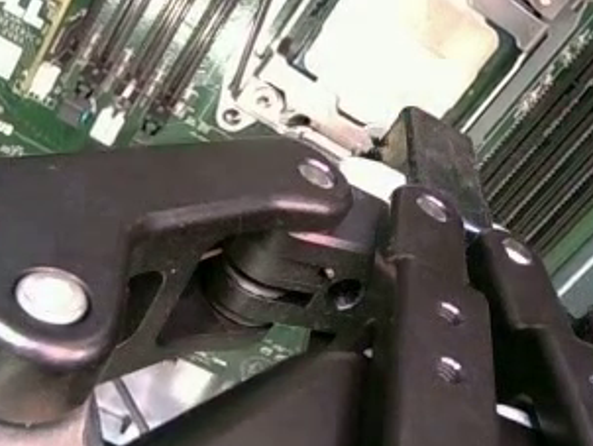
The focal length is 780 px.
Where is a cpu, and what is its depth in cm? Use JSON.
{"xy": [397, 40], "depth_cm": 21.2}
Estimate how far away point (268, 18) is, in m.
0.214
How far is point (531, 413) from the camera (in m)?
0.094
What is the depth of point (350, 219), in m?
0.117
